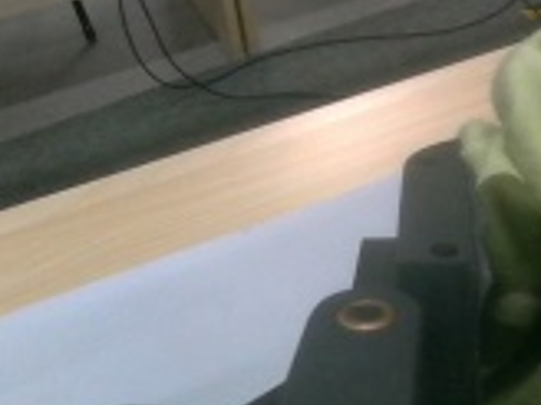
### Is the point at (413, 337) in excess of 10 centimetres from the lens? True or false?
false

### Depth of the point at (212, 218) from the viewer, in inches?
17.4 inches

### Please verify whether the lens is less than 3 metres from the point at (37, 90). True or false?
true

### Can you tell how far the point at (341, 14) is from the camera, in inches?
67.8 inches

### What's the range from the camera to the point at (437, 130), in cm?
47.1 centimetres

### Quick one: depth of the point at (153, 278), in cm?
39.0 centimetres

